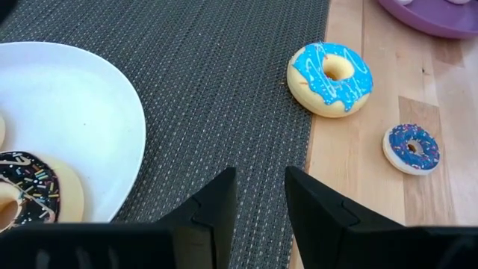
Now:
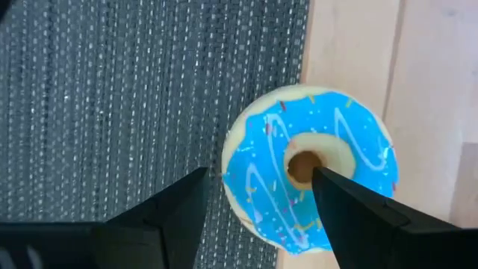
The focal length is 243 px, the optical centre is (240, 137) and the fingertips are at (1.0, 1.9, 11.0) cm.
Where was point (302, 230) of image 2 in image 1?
[333, 87]
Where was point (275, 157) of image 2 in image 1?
[319, 58]
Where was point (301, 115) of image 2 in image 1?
[330, 47]
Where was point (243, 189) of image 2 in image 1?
[304, 66]
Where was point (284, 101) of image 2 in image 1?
[322, 42]
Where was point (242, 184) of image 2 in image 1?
[304, 64]
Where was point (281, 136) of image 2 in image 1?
[322, 51]
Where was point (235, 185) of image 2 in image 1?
[300, 65]
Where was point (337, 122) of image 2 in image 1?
[345, 53]
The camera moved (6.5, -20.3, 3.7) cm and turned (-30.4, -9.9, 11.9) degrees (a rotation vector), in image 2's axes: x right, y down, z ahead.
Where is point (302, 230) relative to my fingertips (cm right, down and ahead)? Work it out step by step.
Same point in image 1: (333, 87)
Lens distortion: small
Corrected for the turn = (333, 87) rotated by (30.4, 9.9, -11.9) degrees = (396, -136)
Disparity in y = -136 - 230 = -366 px
Pixels from centre = -136 - 137 = -273 px
Depth = (focal length · move down - pixels from centre · move ahead) / disparity = (243 · (-20.3) - (-273) · 3.7) / (-366) = (-4932.9 - (-1010.1)) / (-366) = -3922.8 / (-366) = 10.7 cm
Right of the camera = (x - centre x) · depth / focal length = (302 - 240) · 10.7 / 243 = 2.7 cm
Down from the camera = (y - centre y) · depth / focal length = (230 - 137) · 10.7 / 243 = 4.1 cm
From the fingertips = (right, down, depth) - fingertips = (2.7, 4.1, 10.7) - (1.0, 1.9, 11.0) = (1.7, 2.2, -0.3) cm
Between the fingers? no
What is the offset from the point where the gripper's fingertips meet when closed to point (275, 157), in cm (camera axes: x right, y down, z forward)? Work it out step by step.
Same point in image 1: (319, 58)
Lens distortion: small
Corrected for the turn = (319, 58) rotated by (30.4, 9.9, -11.9) degrees = (375, -191)
Disparity in y = -191 - 157 = -348 px
Pixels from centre = -191 - 137 = -328 px
Depth = (focal length · move down - pixels from centre · move ahead) / disparity = (243 · (-20.3) - (-328) · 3.7) / (-348) = (-4932.9 - (-1213.6)) / (-348) = -3719.3 / (-348) = 10.7 cm
Right of the camera = (x - centre x) · depth / focal length = (275 - 240) · 10.7 / 243 = 1.5 cm
Down from the camera = (y - centre y) · depth / focal length = (157 - 137) · 10.7 / 243 = 0.9 cm
From the fingertips = (right, down, depth) - fingertips = (1.5, 0.9, 10.7) - (1.0, 1.9, 11.0) = (0.5, -1.0, -0.3) cm
Between the fingers? maybe
